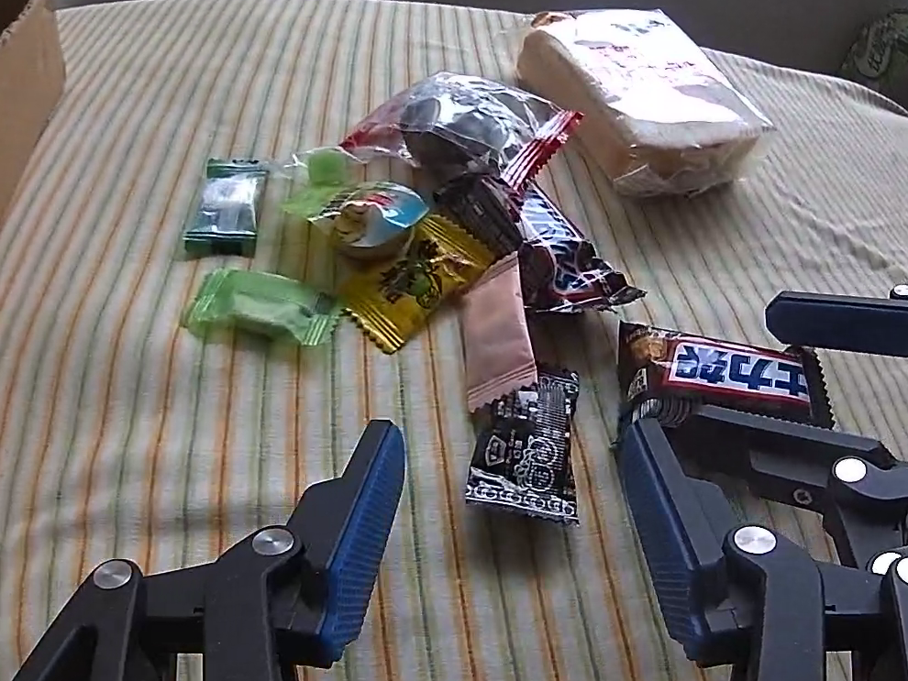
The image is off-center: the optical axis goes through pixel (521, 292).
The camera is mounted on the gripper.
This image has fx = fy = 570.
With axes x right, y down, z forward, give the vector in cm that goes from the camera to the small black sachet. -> (0.4, 4.0, 13.3)
